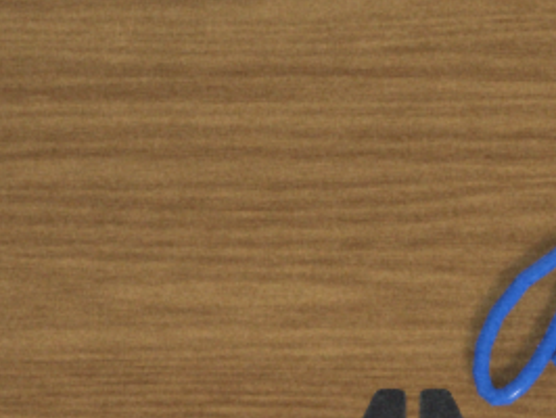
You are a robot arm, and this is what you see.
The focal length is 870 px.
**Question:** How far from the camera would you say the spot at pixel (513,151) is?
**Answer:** 38.5cm

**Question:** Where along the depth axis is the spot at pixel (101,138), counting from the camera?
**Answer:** 44.9cm

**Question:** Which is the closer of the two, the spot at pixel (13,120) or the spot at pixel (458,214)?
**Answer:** the spot at pixel (458,214)

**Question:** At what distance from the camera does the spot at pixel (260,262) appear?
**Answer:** 40.4cm

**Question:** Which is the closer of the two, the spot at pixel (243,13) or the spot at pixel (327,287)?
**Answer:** the spot at pixel (327,287)

